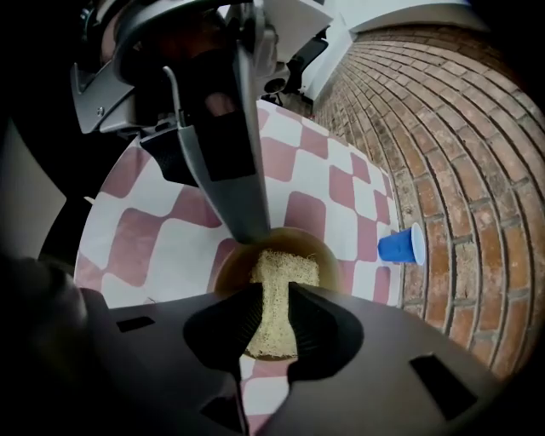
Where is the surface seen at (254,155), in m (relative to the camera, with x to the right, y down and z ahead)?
(-0.009, -0.027, 0.049)

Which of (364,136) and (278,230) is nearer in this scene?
(278,230)

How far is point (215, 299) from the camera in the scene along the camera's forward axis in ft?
0.214

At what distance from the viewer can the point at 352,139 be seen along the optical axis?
22.48 inches

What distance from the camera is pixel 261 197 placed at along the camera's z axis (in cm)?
6.2

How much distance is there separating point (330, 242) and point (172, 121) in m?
0.233

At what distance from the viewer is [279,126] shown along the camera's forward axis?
0.227 m

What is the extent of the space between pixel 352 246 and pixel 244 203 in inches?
8.08

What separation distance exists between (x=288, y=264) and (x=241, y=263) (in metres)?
0.046

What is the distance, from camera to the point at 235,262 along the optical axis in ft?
0.359

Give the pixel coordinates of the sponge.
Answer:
(285, 268)

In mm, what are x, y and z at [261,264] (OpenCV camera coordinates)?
(-13, 43, 119)

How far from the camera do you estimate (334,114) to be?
84.9cm

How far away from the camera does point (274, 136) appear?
0.697ft

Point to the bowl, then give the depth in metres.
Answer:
(230, 267), 0.108 metres

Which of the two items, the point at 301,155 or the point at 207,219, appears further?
the point at 301,155

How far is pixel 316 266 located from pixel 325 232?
72mm

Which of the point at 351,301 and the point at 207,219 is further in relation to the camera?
the point at 207,219

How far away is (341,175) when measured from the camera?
23.7 cm
